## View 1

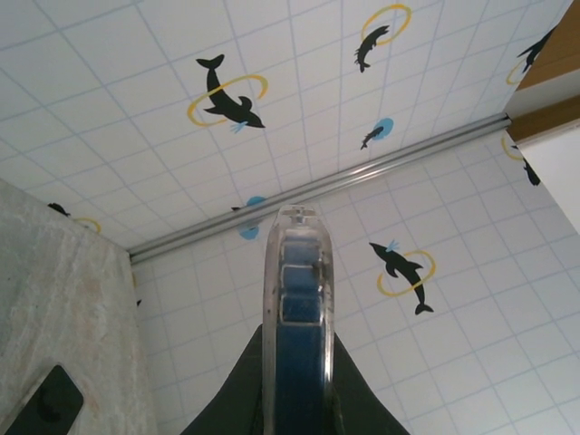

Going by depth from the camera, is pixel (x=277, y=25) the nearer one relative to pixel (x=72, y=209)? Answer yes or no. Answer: Yes.
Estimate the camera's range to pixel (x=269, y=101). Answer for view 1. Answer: 56.5 cm.
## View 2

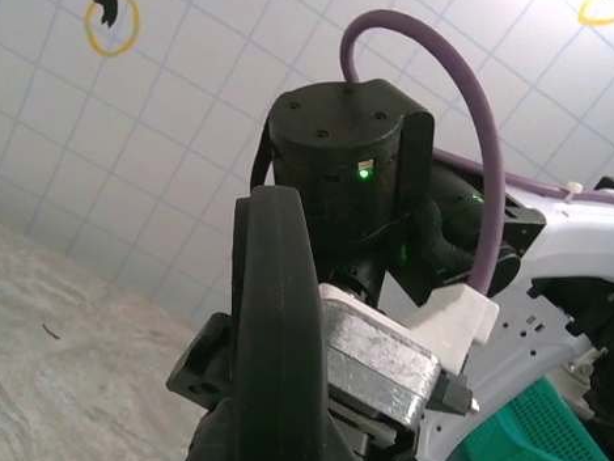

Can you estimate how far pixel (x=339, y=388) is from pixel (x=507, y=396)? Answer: 38.4 cm.
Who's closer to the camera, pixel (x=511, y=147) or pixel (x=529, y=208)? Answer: Pixel (x=529, y=208).
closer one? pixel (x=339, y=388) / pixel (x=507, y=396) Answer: Pixel (x=339, y=388).
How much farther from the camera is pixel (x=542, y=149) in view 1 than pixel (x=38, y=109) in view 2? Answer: 59.4 cm.
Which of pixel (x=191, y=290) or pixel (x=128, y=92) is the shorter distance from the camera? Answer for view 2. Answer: Pixel (x=128, y=92).
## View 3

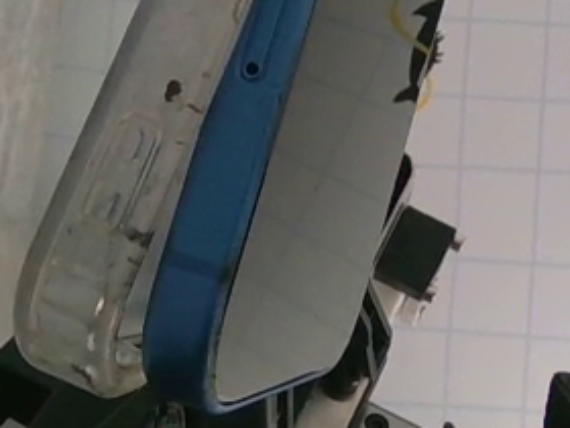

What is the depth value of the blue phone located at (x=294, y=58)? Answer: 8.1 cm.
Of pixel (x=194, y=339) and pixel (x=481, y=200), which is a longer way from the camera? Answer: Pixel (x=481, y=200).
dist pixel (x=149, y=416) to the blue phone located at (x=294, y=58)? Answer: 4.0 cm.
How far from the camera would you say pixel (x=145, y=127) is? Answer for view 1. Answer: 52.4 cm.
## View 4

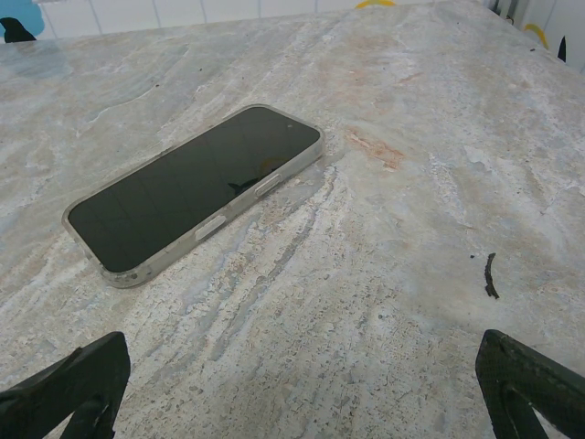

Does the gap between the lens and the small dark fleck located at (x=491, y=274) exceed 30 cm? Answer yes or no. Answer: No.
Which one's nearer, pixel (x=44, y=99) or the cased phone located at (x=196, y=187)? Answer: The cased phone located at (x=196, y=187).
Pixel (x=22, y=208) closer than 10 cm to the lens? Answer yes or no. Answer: No.
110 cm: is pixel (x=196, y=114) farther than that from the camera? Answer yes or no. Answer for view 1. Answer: No.
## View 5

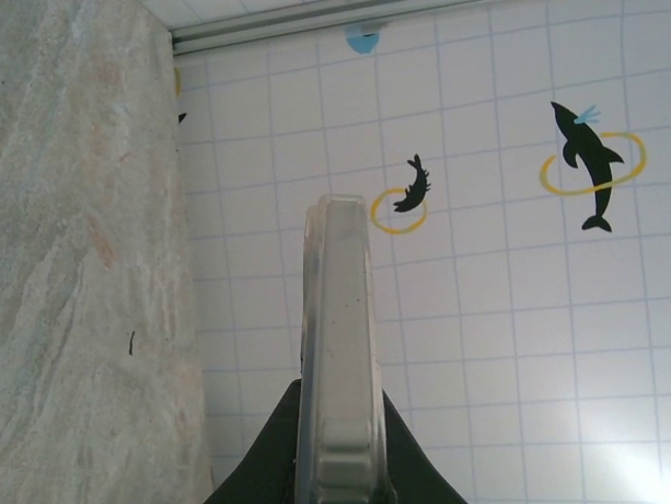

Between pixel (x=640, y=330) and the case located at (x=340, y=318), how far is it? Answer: 66.8 cm.
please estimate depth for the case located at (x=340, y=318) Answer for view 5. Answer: 7.5 cm.
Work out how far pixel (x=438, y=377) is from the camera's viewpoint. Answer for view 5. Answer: 62.8 cm.
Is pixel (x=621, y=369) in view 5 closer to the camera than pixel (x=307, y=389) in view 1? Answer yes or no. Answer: No.
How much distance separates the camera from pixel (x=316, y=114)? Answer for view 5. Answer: 63.9 cm.
